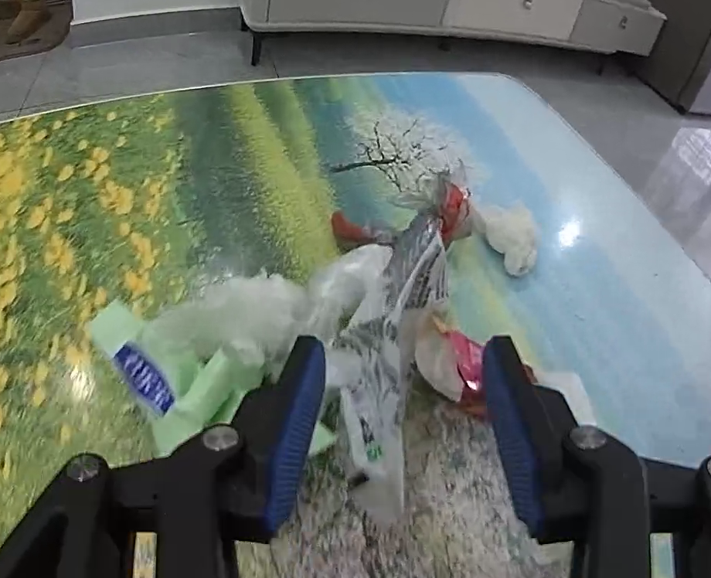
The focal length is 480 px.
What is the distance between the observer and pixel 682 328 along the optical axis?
0.885ft

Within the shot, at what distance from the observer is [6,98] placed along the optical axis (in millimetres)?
1067

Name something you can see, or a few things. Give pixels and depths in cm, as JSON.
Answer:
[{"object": "white crumpled tissue", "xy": [513, 233], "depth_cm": 27.1}, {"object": "landscape-printed table", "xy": [26, 206], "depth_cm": 25.7}, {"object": "green wrapper", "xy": [158, 368], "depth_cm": 17.4}, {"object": "red wrapper", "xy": [451, 202], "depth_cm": 27.1}, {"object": "pink-red wrapper", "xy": [459, 361], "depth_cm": 20.5}, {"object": "printed plastic bag", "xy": [405, 291], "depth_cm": 18.1}]

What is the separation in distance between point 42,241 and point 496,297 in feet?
0.90

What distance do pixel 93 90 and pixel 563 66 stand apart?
1812 millimetres

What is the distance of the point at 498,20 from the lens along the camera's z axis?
1428 mm

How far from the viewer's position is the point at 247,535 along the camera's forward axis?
7.2 cm

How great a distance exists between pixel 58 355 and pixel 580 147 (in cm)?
43.8

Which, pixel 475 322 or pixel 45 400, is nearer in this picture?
pixel 45 400

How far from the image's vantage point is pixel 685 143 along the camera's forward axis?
153.1 centimetres

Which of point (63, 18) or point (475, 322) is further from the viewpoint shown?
point (63, 18)

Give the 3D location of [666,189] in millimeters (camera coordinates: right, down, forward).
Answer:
(991, -292, 1259)

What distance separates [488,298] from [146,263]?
19.5cm

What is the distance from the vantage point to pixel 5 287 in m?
0.22

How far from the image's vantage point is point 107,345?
16.6 centimetres

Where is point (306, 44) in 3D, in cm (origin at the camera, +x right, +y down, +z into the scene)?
(-18.1, -81.2, 144.2)

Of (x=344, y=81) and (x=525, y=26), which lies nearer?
(x=344, y=81)

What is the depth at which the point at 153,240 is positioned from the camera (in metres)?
0.26
